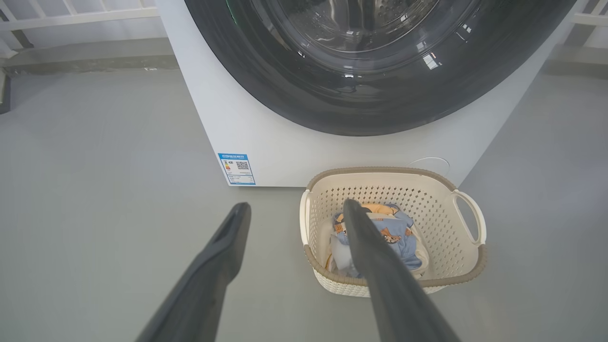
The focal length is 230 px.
How far does the camera sit from the point at <217, 81>?
It's about 0.374m away.
How far does the camera sit from the point at <373, 206>?
It's about 0.480m away.
How far does the camera sit from the point at <474, 286>?
It's about 0.429m away.
How far does the camera sit from the point at <45, 210>?
It's about 0.558m away.
How far does the camera sit from the point at <428, 179>?
It's about 0.448m away.
